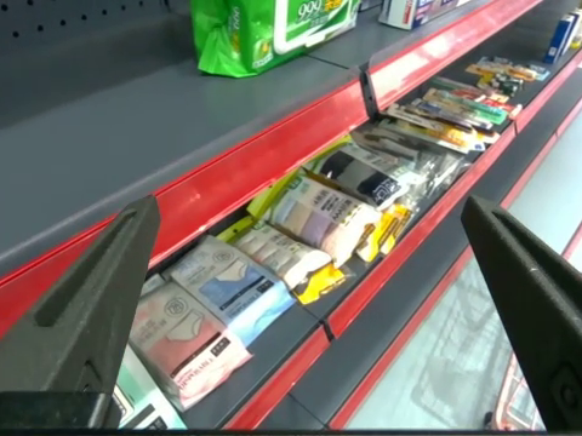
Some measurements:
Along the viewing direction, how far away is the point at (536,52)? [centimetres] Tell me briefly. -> 144.2cm.
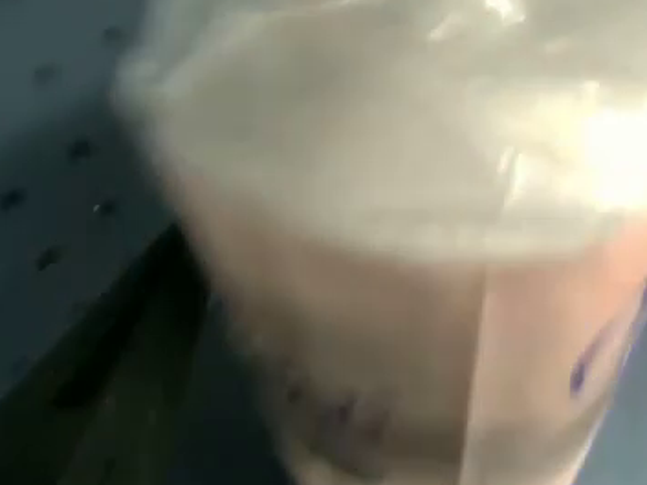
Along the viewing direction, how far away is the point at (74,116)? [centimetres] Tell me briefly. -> 19.2cm.
